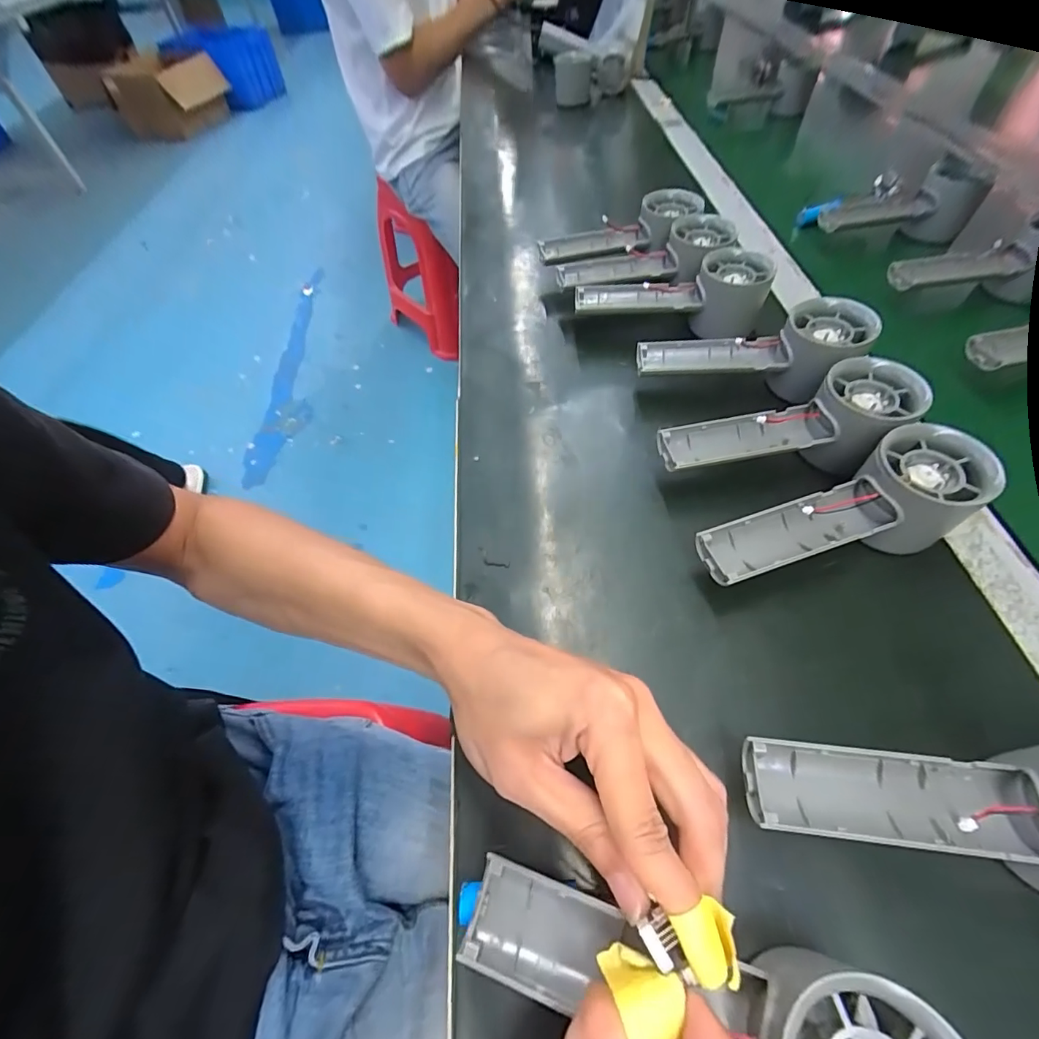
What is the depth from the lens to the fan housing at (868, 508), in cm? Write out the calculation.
Edges: (720, 586), (985, 445)
Actual span across the view ≈ 17.9 cm
Span in pixels = sqrt((985 - 720)^2 + (586 - 445)^2) = 300 px
Focal length ≈ 470 px
Distance = focal length * actual span / span in pixels = 470 * 17.9 / 300 = 28.0 cm
